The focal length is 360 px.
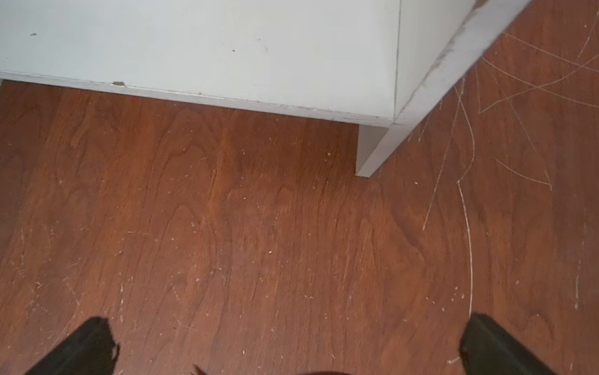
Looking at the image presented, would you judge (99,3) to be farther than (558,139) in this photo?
No

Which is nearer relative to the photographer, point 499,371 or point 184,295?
point 499,371

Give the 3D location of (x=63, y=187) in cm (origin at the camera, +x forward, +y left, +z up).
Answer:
(27.6, 18.4, 0.1)

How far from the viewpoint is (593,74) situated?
28.1 centimetres

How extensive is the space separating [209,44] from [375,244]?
17.3cm

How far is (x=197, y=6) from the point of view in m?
0.164

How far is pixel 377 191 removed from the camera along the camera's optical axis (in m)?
0.269

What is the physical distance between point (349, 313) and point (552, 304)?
0.136 m

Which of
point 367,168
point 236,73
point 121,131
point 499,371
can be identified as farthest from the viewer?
point 121,131

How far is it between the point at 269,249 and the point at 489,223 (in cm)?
15.9

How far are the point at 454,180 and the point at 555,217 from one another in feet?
0.239

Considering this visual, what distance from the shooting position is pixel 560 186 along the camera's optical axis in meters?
0.267

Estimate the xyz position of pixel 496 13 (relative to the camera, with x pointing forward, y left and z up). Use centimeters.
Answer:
(7.9, -4.6, 3.8)

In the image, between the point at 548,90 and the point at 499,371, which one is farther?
the point at 548,90

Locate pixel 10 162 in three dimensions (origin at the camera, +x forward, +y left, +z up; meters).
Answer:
(0.281, 0.232, 0.020)

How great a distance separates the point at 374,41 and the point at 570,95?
0.216m

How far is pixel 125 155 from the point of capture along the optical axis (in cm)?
27.8

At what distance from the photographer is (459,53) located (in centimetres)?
9.7

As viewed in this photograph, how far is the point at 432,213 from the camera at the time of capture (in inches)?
10.45

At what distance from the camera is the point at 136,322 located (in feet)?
0.854

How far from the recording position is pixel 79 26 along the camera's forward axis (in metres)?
0.165

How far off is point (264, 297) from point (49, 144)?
0.206 meters

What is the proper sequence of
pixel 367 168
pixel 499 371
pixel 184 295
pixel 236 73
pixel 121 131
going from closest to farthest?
1. pixel 499 371
2. pixel 236 73
3. pixel 367 168
4. pixel 184 295
5. pixel 121 131
